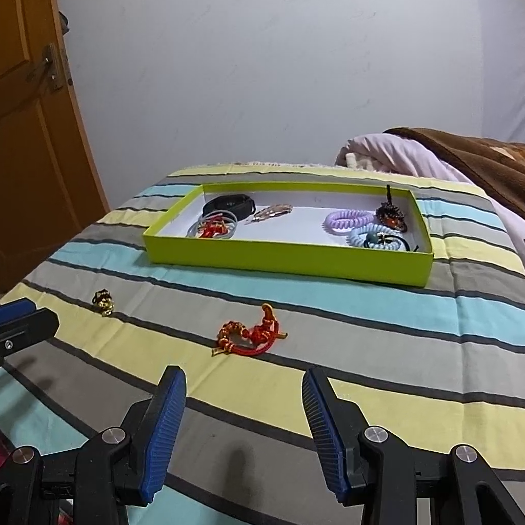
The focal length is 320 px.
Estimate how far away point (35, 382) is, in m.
0.21
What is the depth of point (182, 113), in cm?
118.2
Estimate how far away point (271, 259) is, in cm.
27.4
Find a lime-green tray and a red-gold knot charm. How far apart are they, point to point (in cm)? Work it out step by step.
Lime-green tray: at (268, 255), depth ≈ 27.4 cm
Red-gold knot charm: at (265, 334), depth ≈ 22.1 cm
Gap across the image ≈ 6.3 cm
Depth gap = 27.4 − 22.1 = 5.3 cm
Distance = √(gap across the image² + depth gap²) = √(6.3² + 5.3²) = 8.2 cm
